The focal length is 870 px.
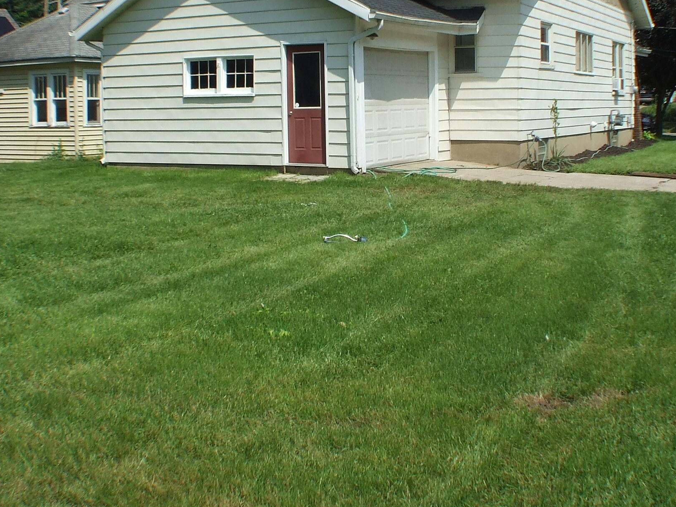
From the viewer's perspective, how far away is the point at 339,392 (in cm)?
464

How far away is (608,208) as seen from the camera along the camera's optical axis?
10635mm

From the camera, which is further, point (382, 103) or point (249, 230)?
point (382, 103)

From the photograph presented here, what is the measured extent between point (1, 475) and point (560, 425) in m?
2.53

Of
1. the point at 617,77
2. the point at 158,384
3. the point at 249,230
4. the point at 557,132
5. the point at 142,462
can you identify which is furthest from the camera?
the point at 617,77

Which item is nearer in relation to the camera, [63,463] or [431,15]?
[63,463]

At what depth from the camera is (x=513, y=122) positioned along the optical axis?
1656cm

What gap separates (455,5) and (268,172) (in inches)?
204

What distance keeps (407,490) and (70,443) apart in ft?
5.17

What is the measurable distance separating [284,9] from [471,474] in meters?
12.2

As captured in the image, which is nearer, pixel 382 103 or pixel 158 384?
pixel 158 384

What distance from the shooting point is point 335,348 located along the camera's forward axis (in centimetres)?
532

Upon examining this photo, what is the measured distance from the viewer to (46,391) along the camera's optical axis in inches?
184

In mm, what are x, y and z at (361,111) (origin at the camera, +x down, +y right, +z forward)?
(-2357, 399, 14323)

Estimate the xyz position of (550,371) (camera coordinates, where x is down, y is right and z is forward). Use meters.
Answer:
(0.66, 1.19, 4.92)

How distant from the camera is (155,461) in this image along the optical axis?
3.89 metres

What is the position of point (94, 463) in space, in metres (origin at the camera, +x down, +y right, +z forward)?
(0.91, -1.06, 3.87)

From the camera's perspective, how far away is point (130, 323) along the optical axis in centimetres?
583

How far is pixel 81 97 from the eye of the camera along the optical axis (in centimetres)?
2245

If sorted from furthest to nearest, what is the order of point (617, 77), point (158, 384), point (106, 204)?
point (617, 77), point (106, 204), point (158, 384)

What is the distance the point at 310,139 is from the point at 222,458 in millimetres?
11413

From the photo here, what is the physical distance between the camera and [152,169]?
16.6m

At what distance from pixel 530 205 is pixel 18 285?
20.6 feet
